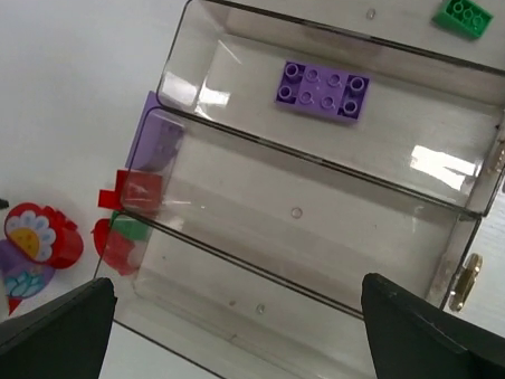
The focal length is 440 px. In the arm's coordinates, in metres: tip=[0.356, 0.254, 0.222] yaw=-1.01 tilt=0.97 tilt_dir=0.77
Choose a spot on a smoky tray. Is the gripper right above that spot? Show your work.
Smoky tray: pixel (341, 225)
Where the gripper would land: (322, 267)
Offset right in the image ~ 0.015 m
Offset up in the image ~ 0.032 m
Image right, in the arm's axes = (cos(yaw), sin(yaw)) = (cos(-1.01), sin(-1.01)) = (0.532, -0.847)
Image up, in the arm's axes = (-sin(yaw), cos(yaw)) = (0.847, 0.532)
Move = offset right * image right + offset up * image up = 0.015 * (0.532, -0.847) + 0.032 * (0.847, 0.532) = (0.035, 0.004) m
Target = tip + move = (0.356, 0.254) + (0.035, 0.004) = (0.391, 0.258) m
Length of the move = sqrt(0.035**2 + 0.004**2) = 0.035 m
Lined up (within 0.02 m)? 0.035 >= 0.02, so no
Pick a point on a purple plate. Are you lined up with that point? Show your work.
Purple plate: pixel (324, 91)
Where the gripper would land: (322, 267)
Offset right in the image ~ 0.009 m
Offset up in the image ~ 0.127 m
Image right, in the arm's axes = (cos(yaw), sin(yaw)) = (cos(-1.01), sin(-1.01)) = (0.532, -0.847)
Image up, in the arm's axes = (-sin(yaw), cos(yaw)) = (0.847, 0.532)
Move = offset right * image right + offset up * image up = 0.009 * (0.532, -0.847) + 0.127 * (0.847, 0.532) = (0.112, 0.060) m
Target = tip + move = (0.356, 0.254) + (0.112, 0.060) = (0.468, 0.314) m
Length of the move = sqrt(0.112**2 + 0.060**2) = 0.127 m
Lined up (within 0.02 m)? 0.127 >= 0.02, so no
